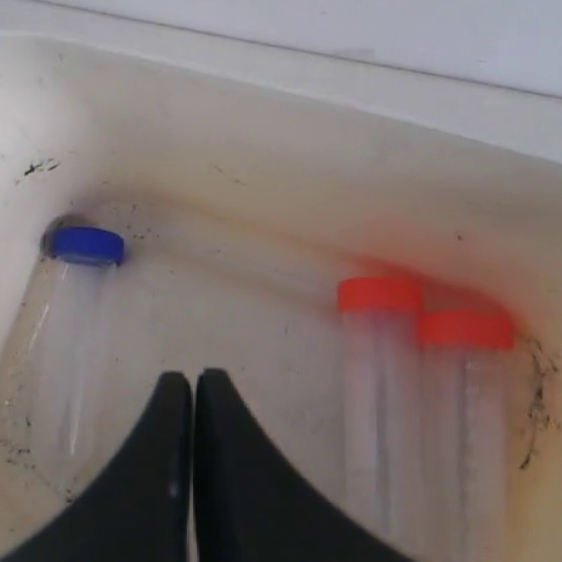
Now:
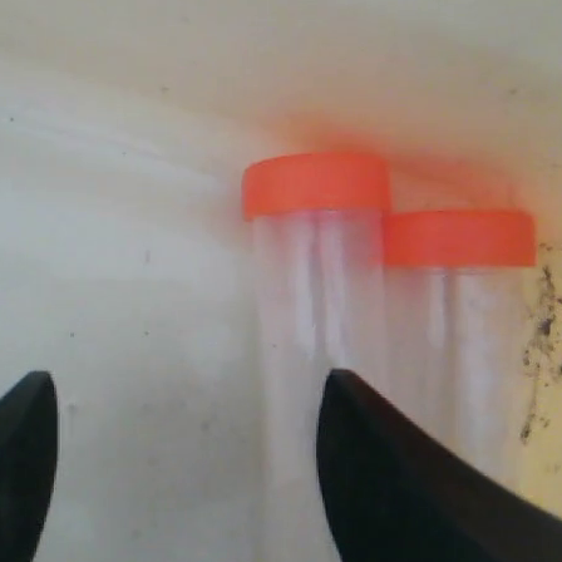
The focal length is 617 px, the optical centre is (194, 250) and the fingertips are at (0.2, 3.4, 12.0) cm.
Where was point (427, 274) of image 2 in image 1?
[444, 348]
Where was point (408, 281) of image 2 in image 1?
[434, 351]
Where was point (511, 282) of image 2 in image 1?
[500, 359]
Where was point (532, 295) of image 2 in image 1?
[529, 370]
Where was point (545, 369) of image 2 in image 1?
[539, 420]
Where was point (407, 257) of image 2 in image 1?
[431, 338]
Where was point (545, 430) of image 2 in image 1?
[536, 460]
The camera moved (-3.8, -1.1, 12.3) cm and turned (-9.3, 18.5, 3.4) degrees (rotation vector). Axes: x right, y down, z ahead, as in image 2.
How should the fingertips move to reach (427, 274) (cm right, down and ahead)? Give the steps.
In image 1: (444, 348)
Lens distortion: small
Corrected for the turn = (444, 348) rotated by (9.3, -18.5, -3.4) degrees = (233, 235)
Parallax in x = 233 - 427 = -194 px
Pixels from centre = 233 - 194 = 39 px
Depth = (focal length * move right - pixels from centre * move ahead) / parallax = (617 * (-3.8) - 39 * 12.3) / (-194) = (-2344.6 - 479.7) / (-194) = -2824.3 / (-194) = 14.6 cm
Right of the camera = (x - centre x) * depth / focal length = (427 - 194) * 14.6 / 617 = 5.5 cm
Down from the camera = (y - centre y) * depth / focal length = (274 - 250) * 14.6 / 617 = 0.6 cm
Offset = (right, down, depth) - fingertips = (5.5, 0.6, 14.6) - (0.2, 3.4, 12.0) = (5.3, -2.8, 2.6) cm
Is that point where the fingertips would close? no
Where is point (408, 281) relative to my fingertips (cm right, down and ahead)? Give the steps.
In image 1: (434, 351)
Lens distortion: small
Corrected for the turn = (434, 351) rotated by (9.3, -18.5, -3.4) degrees = (224, 238)
Parallax in x = 224 - 408 = -184 px
Pixels from centre = 224 - 194 = 30 px
Depth = (focal length * move right - pixels from centre * move ahead) / parallax = (617 * (-3.8) - 30 * 12.3) / (-184) = (-2344.6 - 369) / (-184) = -2713.6 / (-184) = 14.7 cm
Right of the camera = (x - centre x) * depth / focal length = (408 - 194) * 14.7 / 617 = 5.1 cm
Down from the camera = (y - centre y) * depth / focal length = (281 - 250) * 14.7 / 617 = 0.7 cm
Offset = (right, down, depth) - fingertips = (5.1, 0.7, 14.7) - (0.2, 3.4, 12.0) = (4.9, -2.7, 2.7) cm
Is that point where the fingertips would close? no
